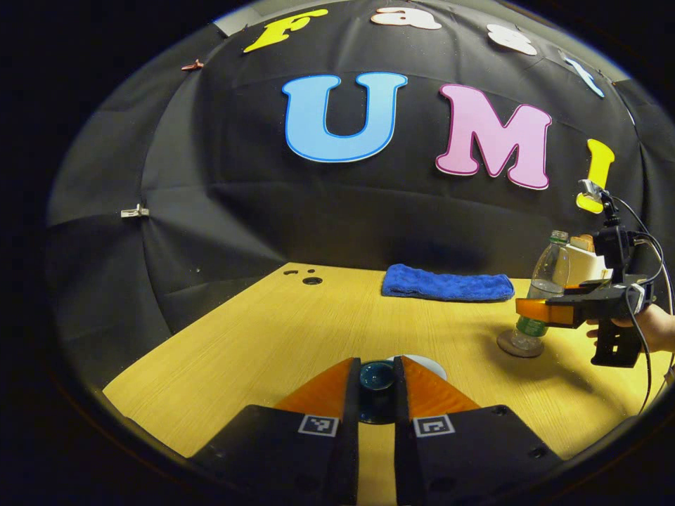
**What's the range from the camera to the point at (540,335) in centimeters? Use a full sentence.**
The point at (540,335) has a depth from the camera of 22.9 cm.

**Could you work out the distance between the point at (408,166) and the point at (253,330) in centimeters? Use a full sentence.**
The point at (408,166) and the point at (253,330) are 53.5 cm apart.

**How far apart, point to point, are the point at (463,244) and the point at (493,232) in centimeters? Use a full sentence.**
The point at (463,244) and the point at (493,232) sit about 10.1 cm from each other.

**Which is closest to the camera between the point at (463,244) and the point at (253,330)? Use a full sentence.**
Comparing the point at (463,244) with the point at (253,330), the nearer to the camera is the point at (253,330).

